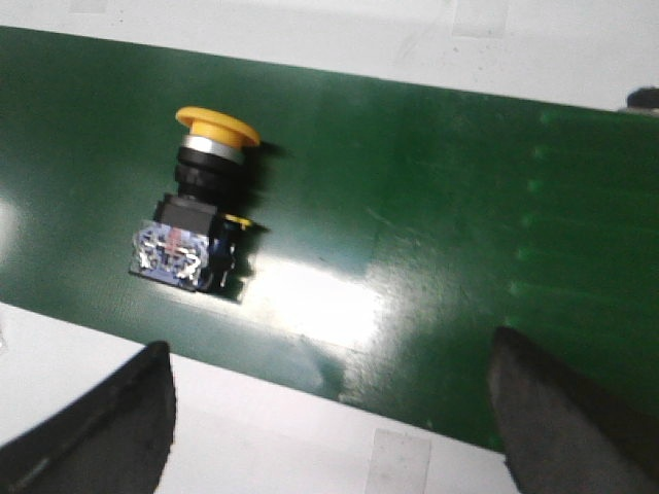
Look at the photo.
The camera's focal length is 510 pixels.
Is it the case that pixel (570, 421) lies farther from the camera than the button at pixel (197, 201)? no
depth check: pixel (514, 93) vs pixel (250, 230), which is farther pixel (514, 93)
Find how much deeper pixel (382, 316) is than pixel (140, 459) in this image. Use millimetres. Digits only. 128
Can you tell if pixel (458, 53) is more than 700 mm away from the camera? no
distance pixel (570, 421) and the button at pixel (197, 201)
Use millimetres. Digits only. 172
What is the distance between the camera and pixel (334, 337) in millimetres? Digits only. 225
